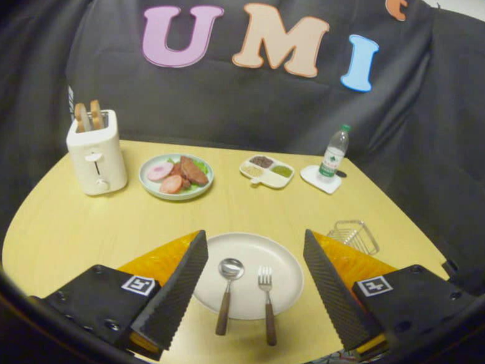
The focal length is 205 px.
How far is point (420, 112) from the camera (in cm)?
93.5
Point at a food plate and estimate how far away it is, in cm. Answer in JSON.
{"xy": [176, 176], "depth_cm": 46.0}
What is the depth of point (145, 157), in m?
0.575
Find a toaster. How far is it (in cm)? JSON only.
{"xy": [96, 157], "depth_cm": 32.5}
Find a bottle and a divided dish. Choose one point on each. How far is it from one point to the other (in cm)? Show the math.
Bottle: at (334, 154), depth ≈ 64.1 cm
Divided dish: at (267, 171), depth ≈ 64.9 cm
Offset in the image plane ≈ 22.9 cm
Depth offset = 64.9 - 64.1 = 0.8 cm
Total distance = √(offset in the image plane² + depth offset²) = √(22.9² + 0.8²) = 22.9 cm
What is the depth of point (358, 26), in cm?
68.2
